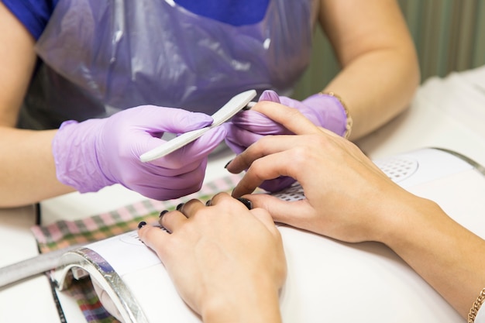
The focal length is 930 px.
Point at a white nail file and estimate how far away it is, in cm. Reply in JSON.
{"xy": [197, 133], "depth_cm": 84.2}
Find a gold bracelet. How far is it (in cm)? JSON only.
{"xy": [347, 114], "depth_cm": 114.2}
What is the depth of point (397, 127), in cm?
126.5
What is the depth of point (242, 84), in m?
1.19
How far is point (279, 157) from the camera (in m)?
0.89
